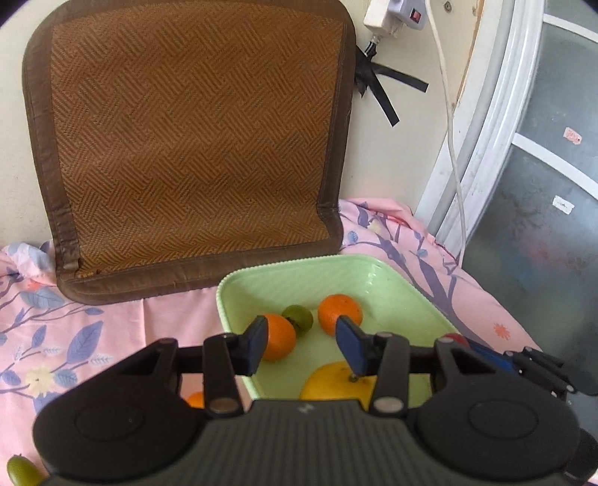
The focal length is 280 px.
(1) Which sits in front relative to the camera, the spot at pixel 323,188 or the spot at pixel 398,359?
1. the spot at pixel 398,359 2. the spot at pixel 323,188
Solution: 1
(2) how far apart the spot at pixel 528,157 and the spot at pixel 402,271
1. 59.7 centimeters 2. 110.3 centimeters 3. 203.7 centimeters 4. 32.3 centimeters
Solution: 4
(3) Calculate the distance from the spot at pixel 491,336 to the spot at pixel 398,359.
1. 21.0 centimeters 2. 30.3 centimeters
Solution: 2
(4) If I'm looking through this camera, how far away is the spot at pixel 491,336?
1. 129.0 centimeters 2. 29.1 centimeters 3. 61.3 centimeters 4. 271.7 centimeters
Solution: 2
